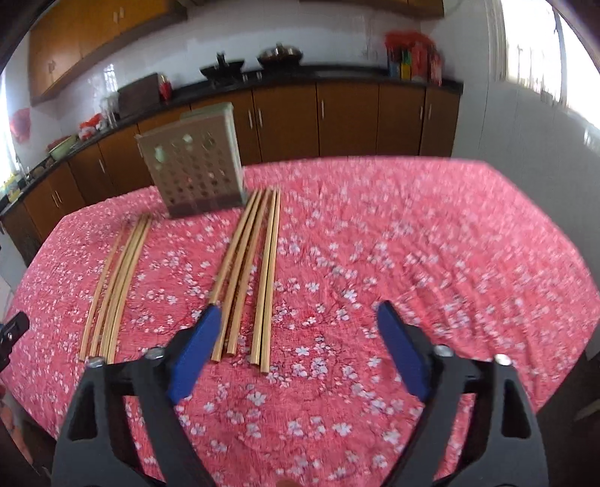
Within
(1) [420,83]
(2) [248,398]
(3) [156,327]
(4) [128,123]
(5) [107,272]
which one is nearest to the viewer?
(2) [248,398]

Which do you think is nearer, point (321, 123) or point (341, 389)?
point (341, 389)

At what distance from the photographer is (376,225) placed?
0.910ft

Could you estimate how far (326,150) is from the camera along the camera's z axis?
1.423 meters

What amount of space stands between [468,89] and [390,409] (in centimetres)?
197.0

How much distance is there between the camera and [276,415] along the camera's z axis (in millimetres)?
132

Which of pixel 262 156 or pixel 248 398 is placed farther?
pixel 262 156

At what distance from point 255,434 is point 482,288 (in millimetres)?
254

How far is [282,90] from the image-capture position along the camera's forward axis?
1116mm

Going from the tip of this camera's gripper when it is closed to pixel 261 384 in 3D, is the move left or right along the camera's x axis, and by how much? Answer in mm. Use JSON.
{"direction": "left", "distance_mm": 30}

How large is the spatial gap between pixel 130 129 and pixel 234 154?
54.51 inches

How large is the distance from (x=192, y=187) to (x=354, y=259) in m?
0.237

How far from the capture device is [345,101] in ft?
3.971

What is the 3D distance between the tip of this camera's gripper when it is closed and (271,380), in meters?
0.074

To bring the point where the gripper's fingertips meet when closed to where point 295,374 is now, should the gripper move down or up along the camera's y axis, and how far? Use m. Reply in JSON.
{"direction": "down", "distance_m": 0.063}

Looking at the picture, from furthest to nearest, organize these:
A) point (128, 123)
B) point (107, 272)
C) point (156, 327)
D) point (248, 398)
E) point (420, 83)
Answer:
point (420, 83)
point (128, 123)
point (107, 272)
point (156, 327)
point (248, 398)

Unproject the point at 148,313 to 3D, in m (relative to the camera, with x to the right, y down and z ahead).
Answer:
(-0.157, 0.073, 0.196)

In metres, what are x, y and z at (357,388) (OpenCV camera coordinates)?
(0.043, 0.107, 0.143)

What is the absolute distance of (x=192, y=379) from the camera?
0.068m

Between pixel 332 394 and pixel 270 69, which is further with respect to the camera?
pixel 270 69

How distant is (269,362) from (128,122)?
1.597m

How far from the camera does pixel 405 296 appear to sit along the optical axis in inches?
7.78

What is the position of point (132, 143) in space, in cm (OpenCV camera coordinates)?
(-108.1, -64.5, 110.1)

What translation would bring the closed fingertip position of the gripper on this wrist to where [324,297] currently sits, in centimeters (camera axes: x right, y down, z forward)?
(2.1, 1.3, 7.6)

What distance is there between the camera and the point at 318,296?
8.18 inches

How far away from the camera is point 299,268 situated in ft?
0.771

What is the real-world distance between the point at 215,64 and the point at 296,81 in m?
0.536
